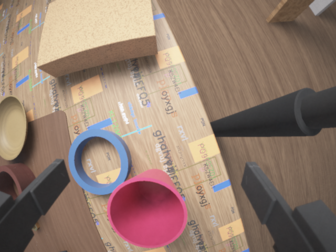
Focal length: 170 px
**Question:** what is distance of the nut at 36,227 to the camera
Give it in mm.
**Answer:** approx. 237 millimetres

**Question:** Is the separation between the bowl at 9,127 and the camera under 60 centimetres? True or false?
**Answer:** true

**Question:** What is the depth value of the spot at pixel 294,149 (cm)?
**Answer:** approx. 108.2 centimetres

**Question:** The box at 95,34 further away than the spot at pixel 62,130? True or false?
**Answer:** false

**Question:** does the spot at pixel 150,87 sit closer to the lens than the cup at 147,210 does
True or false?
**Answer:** false

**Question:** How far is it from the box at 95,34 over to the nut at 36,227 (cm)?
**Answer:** approx. 36.9 centimetres

